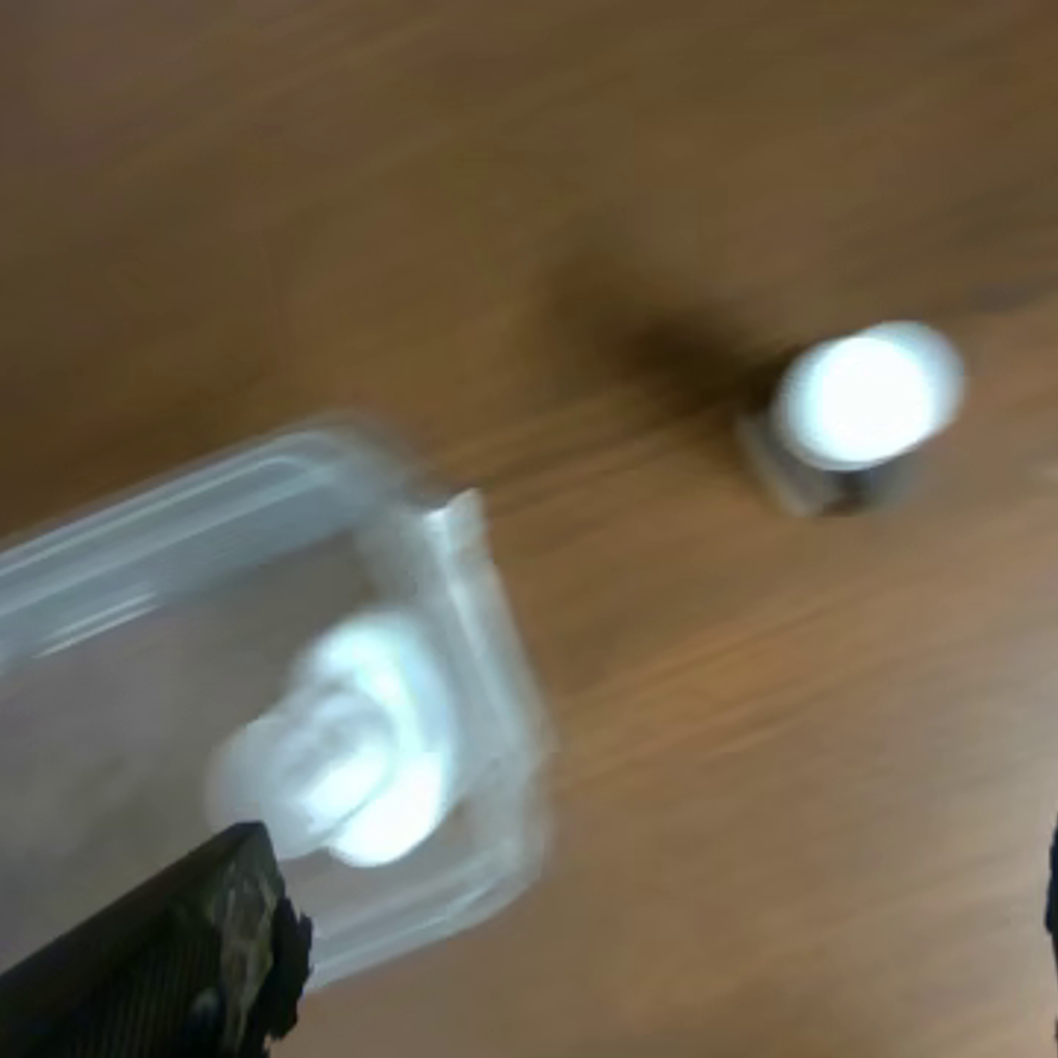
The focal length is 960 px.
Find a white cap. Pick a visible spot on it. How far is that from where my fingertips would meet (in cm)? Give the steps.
Where the fingertips would meet: pixel (624, 876), depth ≈ 9.5 cm
White cap: pixel (865, 401), depth ≈ 22.0 cm
Ahead = object depth - fingertip depth = 22.0 - 9.5 = 12.5 cm
Right of the fingertips ≈ 5.5 cm
Down from the fingertips ≈ -6.4 cm
Distance = sqrt(ahead^2 + right^2 + down^2) = sqrt(12.5^2 + 5.5^2 + (-6.4)^2) = 15.1 cm
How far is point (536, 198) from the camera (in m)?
0.341
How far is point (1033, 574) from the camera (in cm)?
32.4
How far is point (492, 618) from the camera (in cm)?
33.8
